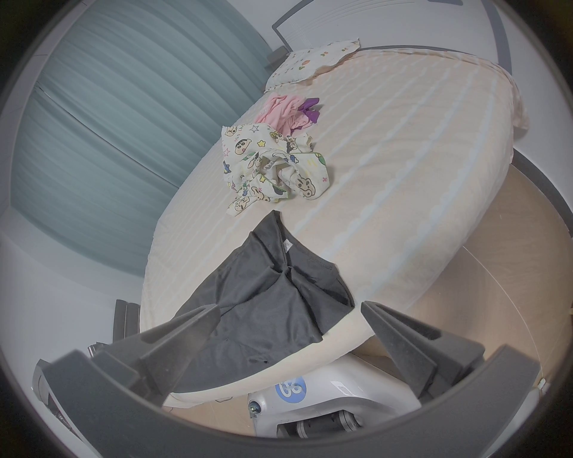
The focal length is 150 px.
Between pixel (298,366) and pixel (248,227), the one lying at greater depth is pixel (248,227).
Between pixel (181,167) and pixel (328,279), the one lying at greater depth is pixel (181,167).
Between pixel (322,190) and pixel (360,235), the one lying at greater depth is pixel (322,190).
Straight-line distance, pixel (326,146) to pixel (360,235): 23cm.
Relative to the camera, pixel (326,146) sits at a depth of 33cm.
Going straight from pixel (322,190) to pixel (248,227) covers 19cm.
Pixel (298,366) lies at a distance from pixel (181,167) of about 177cm.
